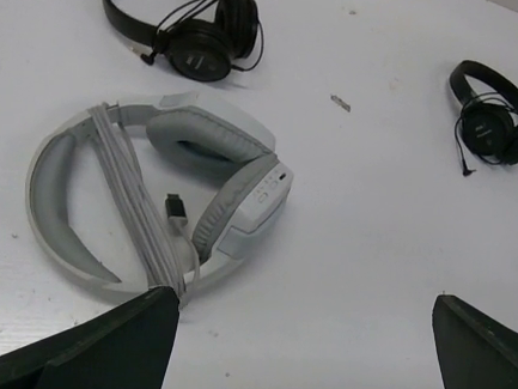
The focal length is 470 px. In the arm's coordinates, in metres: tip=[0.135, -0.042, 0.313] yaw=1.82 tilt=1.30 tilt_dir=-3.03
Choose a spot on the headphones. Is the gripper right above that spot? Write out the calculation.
Headphones: at (200, 48)
Where the gripper would land: (165, 385)
Offset right in the image ≈ -0.016 m, ignoring height (the point only appears right of the landing spot because of the viewpoint)
Offset up in the image ≈ 0.328 m
Image right, in the arm's axes = (cos(yaw), sin(yaw)) = (cos(1.82), sin(1.82)) = (-0.247, 0.969)
Image up, in the arm's axes = (-sin(yaw), cos(yaw)) = (-0.969, -0.247)
Move = offset right · image right + offset up · image up = -0.016 · (-0.247, 0.969) + 0.328 · (-0.969, -0.247) = (-0.314, -0.097) m
Target = tip + move = (0.135, -0.042) + (-0.314, -0.097) = (-0.179, -0.139) m
Length of the move = √((-0.314)² + (-0.097)²) = 0.329 m
Lined up (within 0.02 m)? 0.329 ≥ 0.02, so no
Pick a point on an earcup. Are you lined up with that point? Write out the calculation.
Earcup: at (238, 188)
Where the gripper would land: (165, 385)
Offset right in the image ≈ 0.028 m
Offset up in the image ≈ 0.155 m
Image right, in the arm's axes = (cos(yaw), sin(yaw)) = (cos(1.82), sin(1.82)) = (-0.247, 0.969)
Image up, in the arm's axes = (-sin(yaw), cos(yaw)) = (-0.969, -0.247)
Move = offset right · image right + offset up · image up = 0.028 · (-0.247, 0.969) + 0.155 · (-0.969, -0.247) = (-0.157, -0.011) m
Target = tip + move = (0.135, -0.042) + (-0.157, -0.011) = (-0.022, -0.053) m
Length of the move = √((-0.157)² + (-0.011)²) = 0.157 m
Lined up (within 0.02 m)? 0.157 ≥ 0.02, so no
